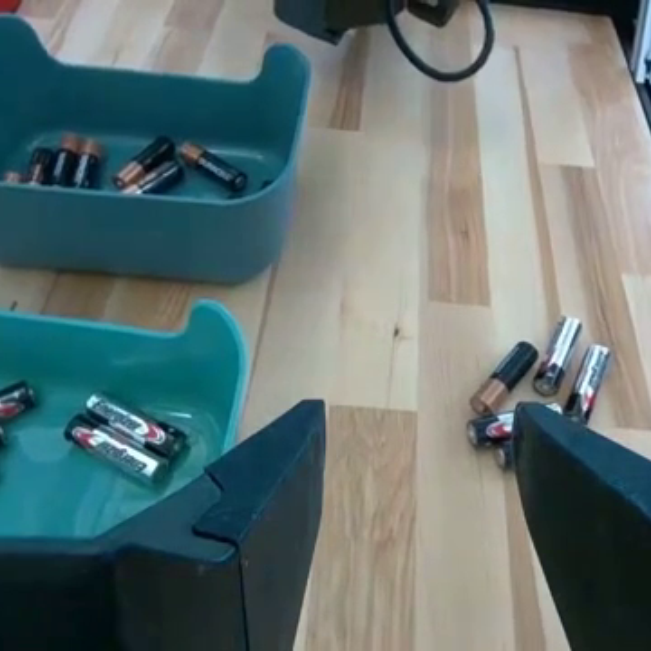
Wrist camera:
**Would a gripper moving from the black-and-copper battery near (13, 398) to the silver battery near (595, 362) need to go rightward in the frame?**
yes

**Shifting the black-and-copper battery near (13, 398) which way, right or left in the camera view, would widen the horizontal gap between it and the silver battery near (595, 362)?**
left

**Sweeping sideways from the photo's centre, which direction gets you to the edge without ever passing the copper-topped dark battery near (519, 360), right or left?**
left

